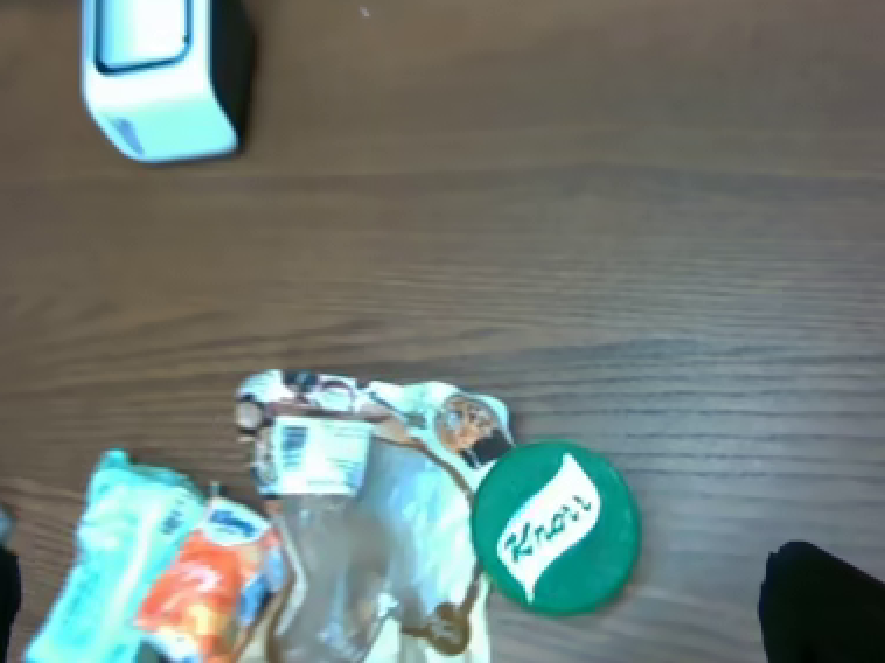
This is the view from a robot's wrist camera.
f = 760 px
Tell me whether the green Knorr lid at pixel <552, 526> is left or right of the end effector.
right
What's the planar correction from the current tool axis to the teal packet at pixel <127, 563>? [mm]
149 millimetres left, 225 millimetres down
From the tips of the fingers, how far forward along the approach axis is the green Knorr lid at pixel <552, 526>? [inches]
roughly 6.2 inches
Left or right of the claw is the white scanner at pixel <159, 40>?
left
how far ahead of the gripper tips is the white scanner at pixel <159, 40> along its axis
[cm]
roughly 41.1 centimetres
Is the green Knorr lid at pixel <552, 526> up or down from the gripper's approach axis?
down
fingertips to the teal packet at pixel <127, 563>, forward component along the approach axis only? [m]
roughly 0.236 metres
